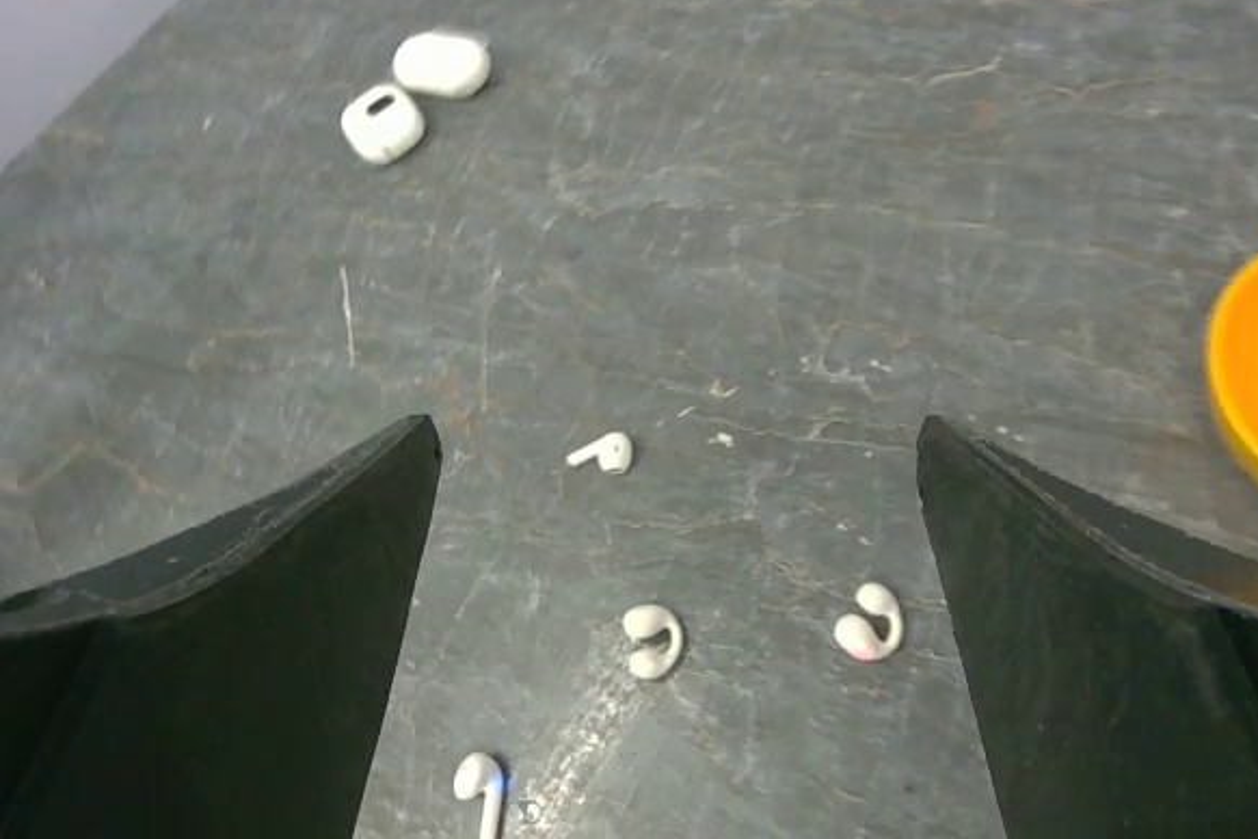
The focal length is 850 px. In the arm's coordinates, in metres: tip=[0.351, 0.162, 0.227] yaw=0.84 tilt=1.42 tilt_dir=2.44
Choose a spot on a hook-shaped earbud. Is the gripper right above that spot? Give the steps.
Hook-shaped earbud: at (857, 634)
Where the gripper would land: (809, 657)
Offset right in the image ≈ 0.019 m
Offset up in the image ≈ 0.005 m
Image right, in the arm's axes = (cos(yaw), sin(yaw)) = (cos(0.84), sin(0.84)) = (0.667, 0.745)
Image up, in the arm's axes = (-sin(yaw), cos(yaw)) = (-0.745, 0.667)
Move = offset right * image right + offset up * image up = 0.019 * (0.667, 0.745) + 0.005 * (-0.745, 0.667) = (0.009, 0.017) m
Goal = tip + move = (0.351, 0.162) + (0.009, 0.017) = (0.360, 0.179) m
Length of the move = sqrt(0.009^2 + 0.017^2) = 0.019 m
Lined up (within 0.02 m)? 0.019 < 0.02, so yes
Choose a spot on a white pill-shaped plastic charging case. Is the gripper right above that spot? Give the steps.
White pill-shaped plastic charging case: at (439, 61)
Where the gripper would land: (809, 657)
Offset right in the image ≈ -0.194 m
Offset up in the image ≈ 0.351 m
Image right, in the arm's axes = (cos(yaw), sin(yaw)) = (cos(0.84), sin(0.84)) = (0.667, 0.745)
Image up, in the arm's axes = (-sin(yaw), cos(yaw)) = (-0.745, 0.667)
Move = offset right * image right + offset up * image up = -0.194 * (0.667, 0.745) + 0.351 * (-0.745, 0.667) = (-0.391, 0.090) m
Goal = tip + move = (0.351, 0.162) + (-0.391, 0.090) = (-0.040, 0.252) m
Length of the move = sqrt((-0.391)^2 + 0.090^2) = 0.401 m
Lined up (within 0.02 m)? 0.401 >= 0.02, so no
